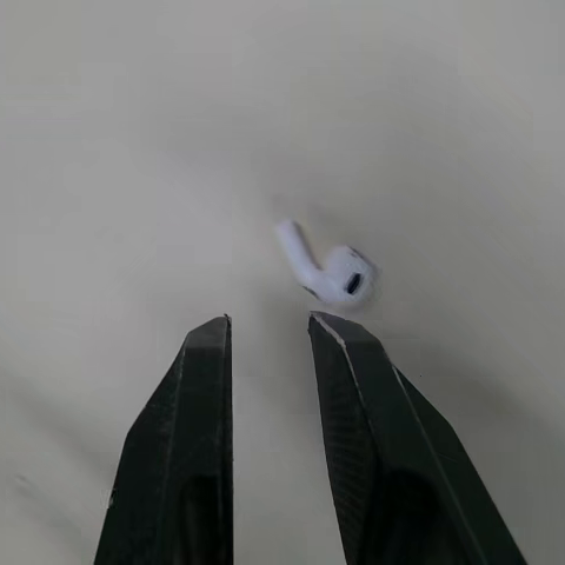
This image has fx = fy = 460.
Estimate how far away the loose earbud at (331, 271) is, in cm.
11.7
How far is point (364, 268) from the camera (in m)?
0.119
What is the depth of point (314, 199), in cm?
12.1
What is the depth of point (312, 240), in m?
0.121
